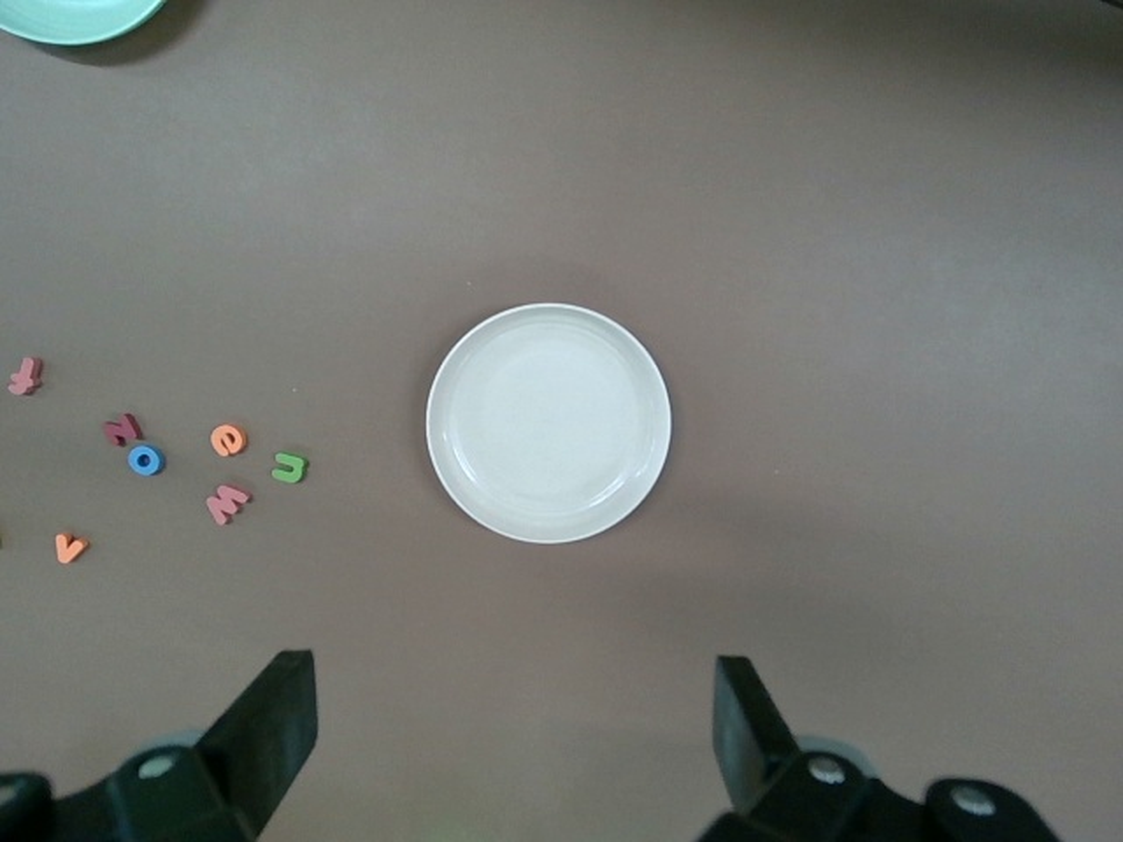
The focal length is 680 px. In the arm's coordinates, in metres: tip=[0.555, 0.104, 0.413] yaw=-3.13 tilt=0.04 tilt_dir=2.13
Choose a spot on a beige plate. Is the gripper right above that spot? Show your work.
Beige plate: at (548, 423)
Where the gripper would land: (537, 420)
Offset right in the image ≈ 0.009 m
Offset up in the image ≈ -0.002 m
Image right, in the arm's axes = (cos(yaw), sin(yaw)) = (cos(-3.13), sin(-3.13)) = (-1.000, -0.012)
Image up, in the arm's axes = (-sin(yaw), cos(yaw)) = (0.012, -1.000)
Move = offset right * image right + offset up * image up = 0.009 * (-1.000, -0.012) + (-0.002) * (0.012, -1.000) = (-0.009, 0.002) m
New position = tip + move = (0.555, 0.104) + (-0.009, 0.002) = (0.546, 0.106) m
Length of the move = sqrt((-0.009)^2 + 0.002^2) = 0.009 m
Lined up (within 0.02 m)? 0.009 < 0.02, so yes
